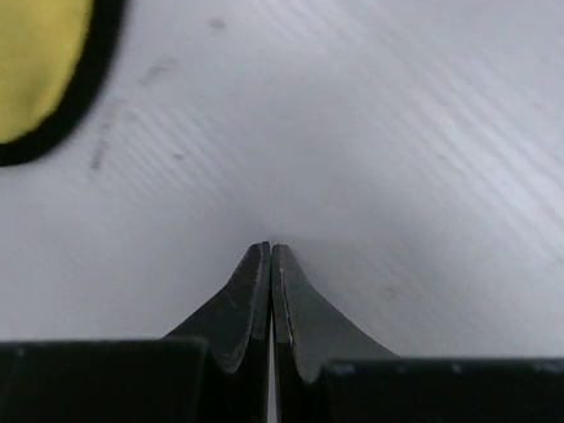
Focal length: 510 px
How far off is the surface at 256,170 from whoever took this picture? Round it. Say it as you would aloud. fifteen centimetres
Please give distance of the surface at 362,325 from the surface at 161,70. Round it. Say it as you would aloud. nine centimetres
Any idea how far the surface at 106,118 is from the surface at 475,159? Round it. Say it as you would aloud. eleven centimetres
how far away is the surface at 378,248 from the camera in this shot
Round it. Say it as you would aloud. fifteen centimetres
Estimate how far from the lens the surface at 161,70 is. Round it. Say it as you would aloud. fifteen centimetres
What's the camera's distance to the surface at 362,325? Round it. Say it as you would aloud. fifteen centimetres
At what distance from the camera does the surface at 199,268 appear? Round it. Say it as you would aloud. fifteen centimetres
